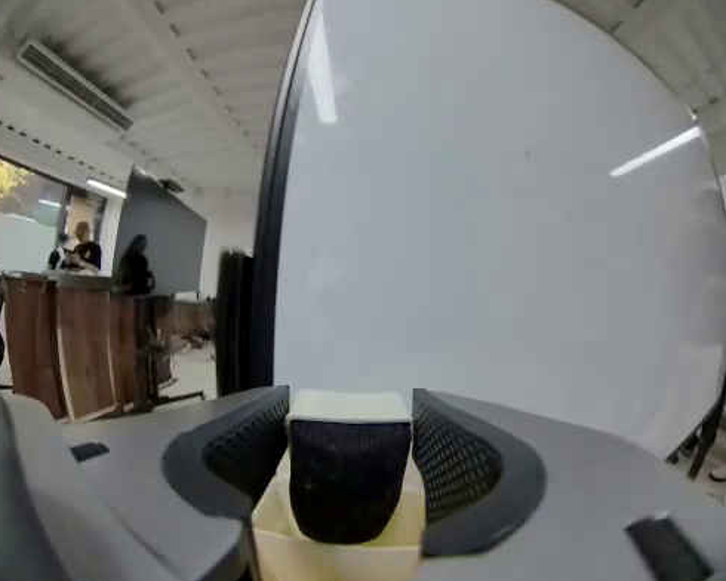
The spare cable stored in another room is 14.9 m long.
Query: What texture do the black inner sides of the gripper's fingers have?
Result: They have a mesh-like pattern of small holes.
Query: So which is further, the spot at (220, 378) or the point at (347, 476)?
Result: It would be the spot at (220, 378).
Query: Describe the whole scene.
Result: A large, blank white panel that looks like a whiteboard fills most of the view, with grey and black gripper parts at the bottom. On the left, people in dark clothes are near a wooden counter, with a large dark screen beside them. The ceiling above is white and ribbed, with a long vent at the upper left.
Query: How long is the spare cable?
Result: The spare cable is 14.9 m long.
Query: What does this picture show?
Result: It shows a wide-angle view of a room from a gripper facing a big, blank white board, with people by a wooden counter off to the left.
